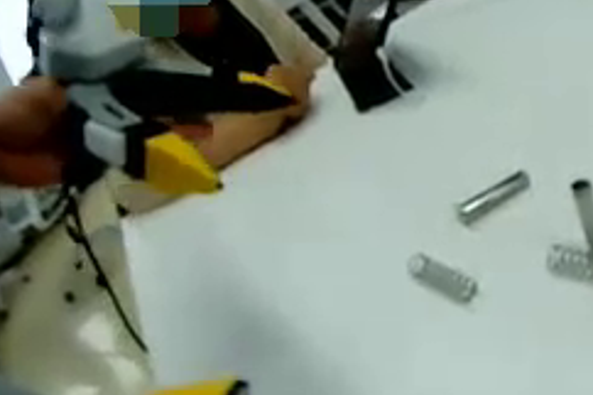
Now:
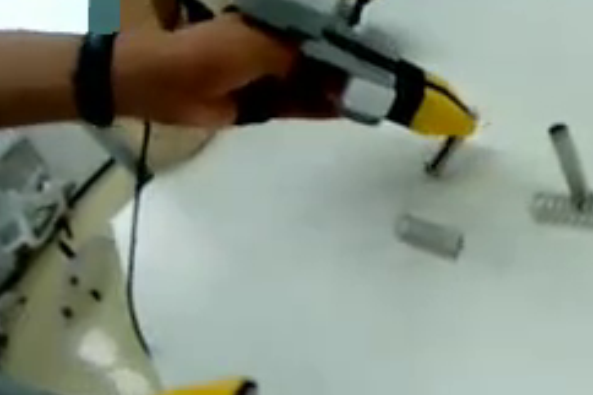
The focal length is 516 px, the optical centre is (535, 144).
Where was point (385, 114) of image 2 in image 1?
moved
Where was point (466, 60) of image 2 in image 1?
[493, 94]
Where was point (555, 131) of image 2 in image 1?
[577, 186]
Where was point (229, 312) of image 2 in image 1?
[235, 333]
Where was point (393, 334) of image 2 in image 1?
[400, 376]
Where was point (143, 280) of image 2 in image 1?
[150, 288]
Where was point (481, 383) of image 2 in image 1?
out of view
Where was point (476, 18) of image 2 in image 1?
[503, 49]
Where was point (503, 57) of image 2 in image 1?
[528, 94]
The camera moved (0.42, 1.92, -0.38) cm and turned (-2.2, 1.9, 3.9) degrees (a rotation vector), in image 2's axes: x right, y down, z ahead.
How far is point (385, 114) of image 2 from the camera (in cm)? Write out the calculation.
Match in image 1: it moved, so can't triangulate
Depth ≈ 31.2 cm
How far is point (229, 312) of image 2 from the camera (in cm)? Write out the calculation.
Match in image 1: (235, 333)
Lens distortion: too large to triangulate
Depth ≈ 32.8 cm
